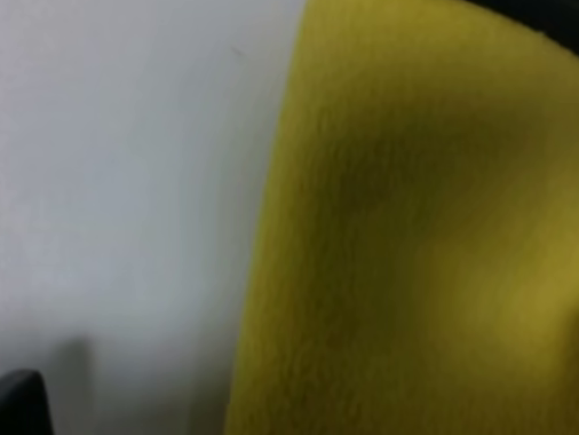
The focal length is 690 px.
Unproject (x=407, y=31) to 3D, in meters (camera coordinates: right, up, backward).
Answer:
(0.025, 0.039, -0.149)

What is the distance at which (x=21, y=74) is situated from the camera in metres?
0.143

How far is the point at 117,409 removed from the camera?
0.509 feet

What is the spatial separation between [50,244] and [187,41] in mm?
52

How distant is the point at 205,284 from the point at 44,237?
3.6 cm

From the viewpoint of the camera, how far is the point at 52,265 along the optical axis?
14.8 cm

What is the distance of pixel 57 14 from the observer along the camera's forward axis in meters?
0.144

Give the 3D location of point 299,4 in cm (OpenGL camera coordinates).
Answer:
(0.2, 4.9, -16.2)

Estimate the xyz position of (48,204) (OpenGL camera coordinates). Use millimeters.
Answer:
(-50, 3, -147)

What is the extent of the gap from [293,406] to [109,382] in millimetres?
45

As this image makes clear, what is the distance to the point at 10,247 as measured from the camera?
5.71 inches

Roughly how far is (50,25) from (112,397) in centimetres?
8.0

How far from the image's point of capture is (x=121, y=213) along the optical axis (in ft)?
0.499

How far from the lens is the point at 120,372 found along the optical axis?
155 millimetres

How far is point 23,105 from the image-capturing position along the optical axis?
143 millimetres

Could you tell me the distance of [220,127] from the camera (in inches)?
6.22

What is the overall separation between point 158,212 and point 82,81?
31 millimetres

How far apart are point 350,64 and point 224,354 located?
0.072 metres
